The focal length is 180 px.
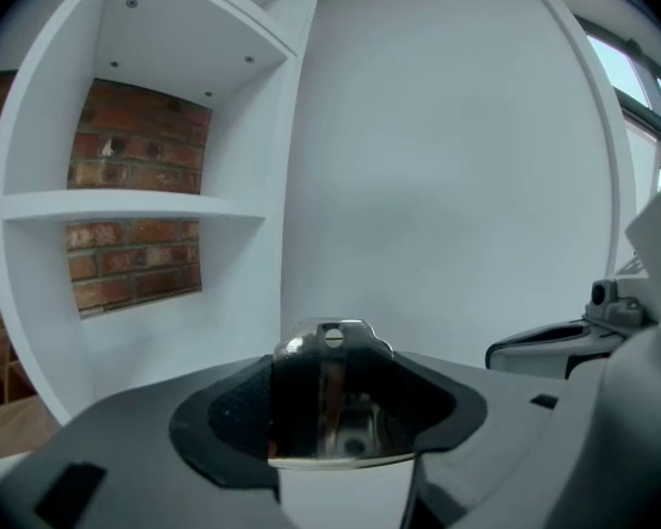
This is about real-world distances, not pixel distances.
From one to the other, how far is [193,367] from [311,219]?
50.1cm

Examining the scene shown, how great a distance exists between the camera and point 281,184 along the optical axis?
22.4cm

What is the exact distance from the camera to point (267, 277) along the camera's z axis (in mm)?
241

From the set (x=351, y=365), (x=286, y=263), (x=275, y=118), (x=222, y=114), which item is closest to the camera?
(x=351, y=365)

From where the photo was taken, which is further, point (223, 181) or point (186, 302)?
point (186, 302)

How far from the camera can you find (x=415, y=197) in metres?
0.418

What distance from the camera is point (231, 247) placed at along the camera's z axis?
26.7 cm

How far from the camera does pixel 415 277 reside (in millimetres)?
443

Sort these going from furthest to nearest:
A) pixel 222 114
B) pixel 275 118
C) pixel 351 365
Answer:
pixel 222 114, pixel 275 118, pixel 351 365

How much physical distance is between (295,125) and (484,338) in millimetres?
899

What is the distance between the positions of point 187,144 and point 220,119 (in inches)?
5.56

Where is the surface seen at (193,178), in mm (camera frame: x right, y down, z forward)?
(-330, -212, 349)

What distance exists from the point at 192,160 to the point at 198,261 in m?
0.255

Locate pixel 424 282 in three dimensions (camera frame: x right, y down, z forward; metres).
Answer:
(0.243, 0.047, 0.433)

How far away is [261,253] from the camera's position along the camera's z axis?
0.234 meters

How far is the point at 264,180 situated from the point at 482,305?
20.84 inches

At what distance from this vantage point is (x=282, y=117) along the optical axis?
0.651 ft

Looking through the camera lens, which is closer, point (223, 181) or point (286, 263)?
point (223, 181)

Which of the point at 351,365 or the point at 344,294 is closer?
the point at 351,365

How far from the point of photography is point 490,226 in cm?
33.8

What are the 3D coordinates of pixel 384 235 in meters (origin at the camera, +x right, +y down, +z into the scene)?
(0.144, -0.079, 0.471)

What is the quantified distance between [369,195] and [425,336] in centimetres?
41.8

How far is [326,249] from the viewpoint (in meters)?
0.564
